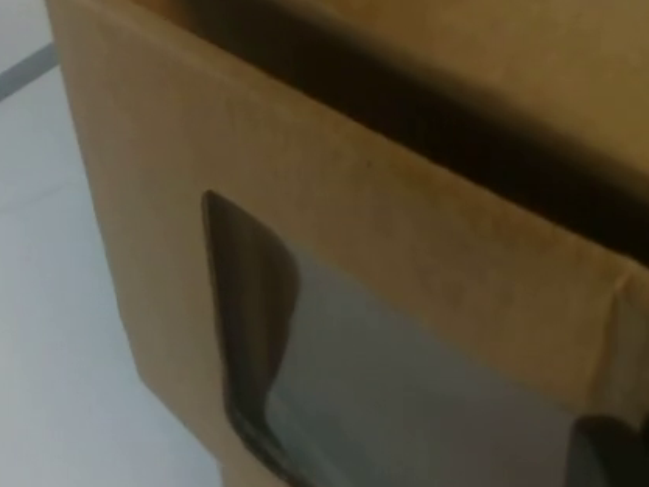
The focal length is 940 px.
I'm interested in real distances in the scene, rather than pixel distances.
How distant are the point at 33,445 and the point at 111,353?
67 mm

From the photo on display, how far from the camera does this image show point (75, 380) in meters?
0.485

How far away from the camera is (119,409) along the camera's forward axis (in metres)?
0.468

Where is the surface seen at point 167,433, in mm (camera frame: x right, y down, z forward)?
(-77, 94, 455)

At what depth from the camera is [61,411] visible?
469mm

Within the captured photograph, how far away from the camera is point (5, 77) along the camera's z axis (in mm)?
709

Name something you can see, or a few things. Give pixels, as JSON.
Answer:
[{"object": "shoe box", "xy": [153, 153]}, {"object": "wide clear window", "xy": [416, 434]}]

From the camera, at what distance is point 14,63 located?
2.365ft

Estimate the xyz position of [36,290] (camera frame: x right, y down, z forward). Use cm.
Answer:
(-16.7, 2.7, 53.9)

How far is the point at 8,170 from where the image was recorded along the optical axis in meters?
0.631

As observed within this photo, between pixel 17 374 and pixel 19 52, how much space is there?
1.111 ft

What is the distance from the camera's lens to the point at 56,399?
0.475 metres

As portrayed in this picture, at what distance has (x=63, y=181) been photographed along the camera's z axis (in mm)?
618
